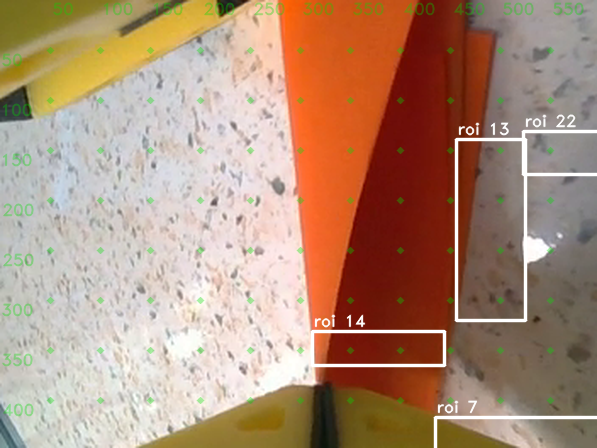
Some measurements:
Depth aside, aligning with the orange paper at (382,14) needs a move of 0.008 m to the right and 0.050 m up.
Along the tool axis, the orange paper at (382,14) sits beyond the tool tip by 0.030 m.
